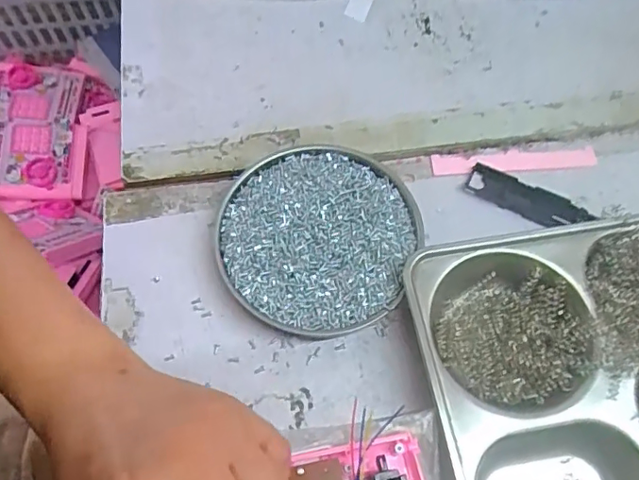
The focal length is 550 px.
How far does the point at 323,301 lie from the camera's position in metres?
0.344

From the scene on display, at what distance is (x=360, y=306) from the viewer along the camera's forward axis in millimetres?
341

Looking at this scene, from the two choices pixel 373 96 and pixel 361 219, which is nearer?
pixel 361 219

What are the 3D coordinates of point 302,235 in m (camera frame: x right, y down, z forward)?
(-0.011, -0.003, 0.361)

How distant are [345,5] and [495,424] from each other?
35.1 cm

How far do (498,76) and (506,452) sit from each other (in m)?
0.287

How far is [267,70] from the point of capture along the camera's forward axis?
440 millimetres

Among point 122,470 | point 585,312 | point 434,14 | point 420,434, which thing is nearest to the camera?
point 122,470

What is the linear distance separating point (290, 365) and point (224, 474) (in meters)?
0.120

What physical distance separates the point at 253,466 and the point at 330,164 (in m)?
0.211

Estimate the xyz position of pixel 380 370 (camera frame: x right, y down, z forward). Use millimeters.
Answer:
(39, 83, 346)

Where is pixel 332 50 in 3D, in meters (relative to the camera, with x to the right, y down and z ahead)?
(0.011, -0.156, 0.451)

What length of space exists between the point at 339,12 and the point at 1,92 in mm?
735

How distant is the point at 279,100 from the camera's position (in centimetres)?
42.6

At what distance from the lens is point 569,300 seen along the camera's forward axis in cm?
33.5

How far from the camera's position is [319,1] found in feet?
1.536

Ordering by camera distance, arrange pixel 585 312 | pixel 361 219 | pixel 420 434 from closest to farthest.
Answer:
pixel 420 434
pixel 585 312
pixel 361 219

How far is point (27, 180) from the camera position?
0.874 meters

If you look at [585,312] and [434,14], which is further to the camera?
[434,14]

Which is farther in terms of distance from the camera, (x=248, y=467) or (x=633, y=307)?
(x=633, y=307)

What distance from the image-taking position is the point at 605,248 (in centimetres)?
34.6

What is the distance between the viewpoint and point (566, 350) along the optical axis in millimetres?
323

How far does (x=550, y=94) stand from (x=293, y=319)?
0.891 feet
